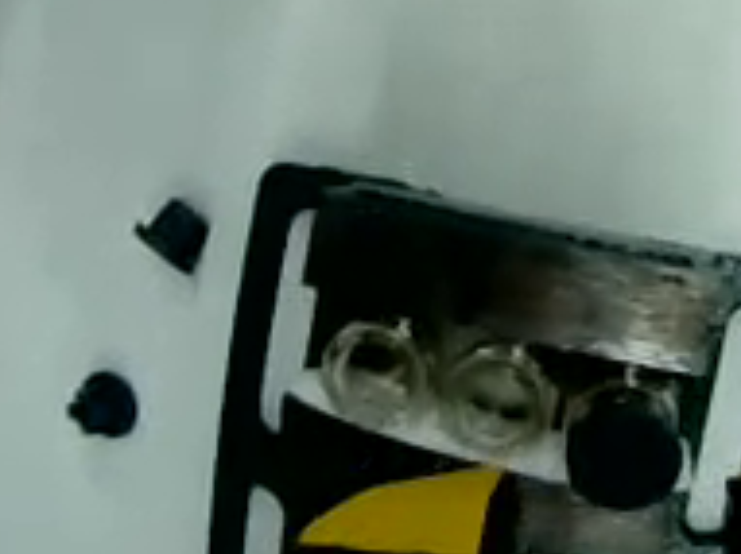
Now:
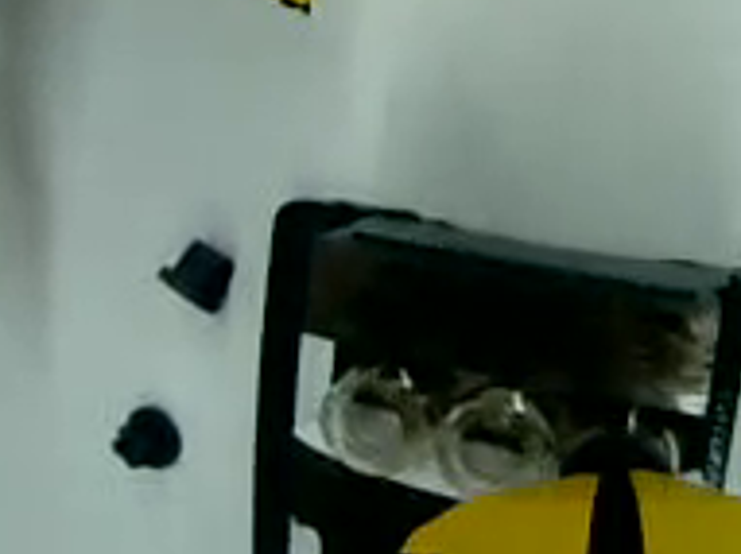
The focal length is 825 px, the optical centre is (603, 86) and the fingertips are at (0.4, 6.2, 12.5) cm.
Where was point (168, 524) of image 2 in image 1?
[118, 497]
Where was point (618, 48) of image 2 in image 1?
[599, 29]
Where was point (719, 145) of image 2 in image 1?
[686, 127]
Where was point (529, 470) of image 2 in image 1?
[531, 431]
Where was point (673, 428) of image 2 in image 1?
[672, 390]
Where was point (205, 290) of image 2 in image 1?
[180, 249]
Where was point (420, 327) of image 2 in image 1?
[425, 276]
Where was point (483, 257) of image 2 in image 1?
[480, 218]
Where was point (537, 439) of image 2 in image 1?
[540, 398]
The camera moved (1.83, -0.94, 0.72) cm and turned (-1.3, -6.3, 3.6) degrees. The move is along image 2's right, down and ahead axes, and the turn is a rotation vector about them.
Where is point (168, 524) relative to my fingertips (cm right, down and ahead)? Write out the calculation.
Match in image 1: (118, 497)
Lens distortion: large, but it has little effect on this depth
Without the rotation = (118, 497) rotated by (1.3, 6.3, -3.6) degrees = (261, 478)
Shift in x = 261 − 168 = 93 px
Pixels from centre = 261 − 603 = -342 px
Depth = (focal length × move right − pixels from centre × move ahead) ÷ shift = (825 × 1.83 − (-342) × 0.72) ÷ 93 = (1509.75 − (-246.24)) ÷ 93 = 1755.99 ÷ 93 = 18.9 cm
Right of the camera ≈ -12.5 cm
Down from the camera ≈ 12.7 cm
Offset = (right, down, depth) − fingertips = (-12.5, 12.7, 18.9) − (0.4, 6.2, 12.5) = (-12.9, 6.5, 6.4) cm
Would the fingertips close on that exact spot? no
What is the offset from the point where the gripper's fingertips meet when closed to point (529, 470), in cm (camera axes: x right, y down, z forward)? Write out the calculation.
Match in image 1: (531, 431)
Lens distortion: large, but it has little effect on this depth
Without the rotation = (531, 431) rotated by (1.3, 6.3, -3.6) degrees = (643, 409)
Shift in x = 643 − 529 = 114 px
Pixels from centre = 643 − 603 = 40 px
Depth = (focal length × move right − pixels from centre × move ahead) ÷ shift = (825 × 1.83 − 40 × 0.72) ÷ 114 = (1509.75 − 28.8) ÷ 114 = 1480.95 ÷ 114 = 13.0 cm
Right of the camera ≈ -1.3 cm
Down from the camera ≈ 6.6 cm
Offset = (right, down, depth) − fingertips = (-1.3, 6.6, 13.0) − (0.4, 6.2, 12.5) = (-1.7, 0.4, 0.5) cm
Would the fingertips close on that exact spot? yes
